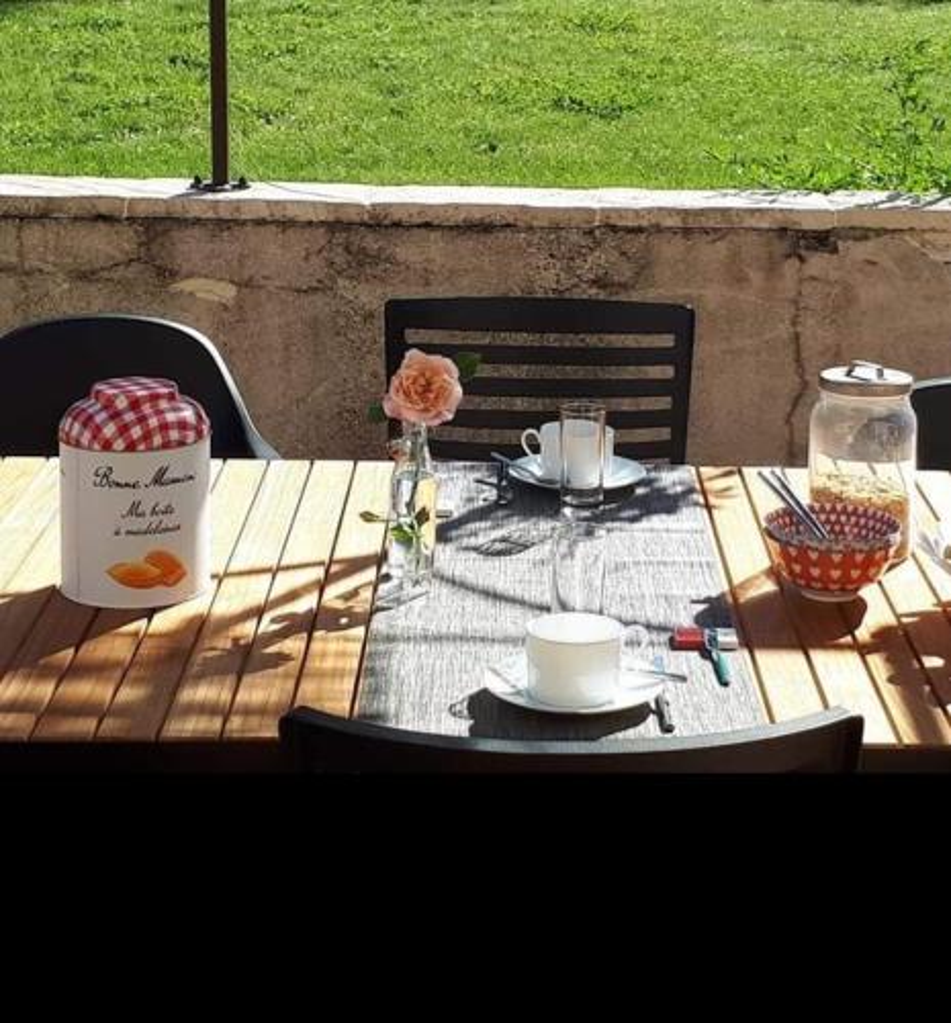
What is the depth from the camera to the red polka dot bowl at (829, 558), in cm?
240.6
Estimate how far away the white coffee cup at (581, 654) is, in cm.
207.6
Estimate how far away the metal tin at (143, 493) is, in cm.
234.8
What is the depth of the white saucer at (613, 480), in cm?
292.0
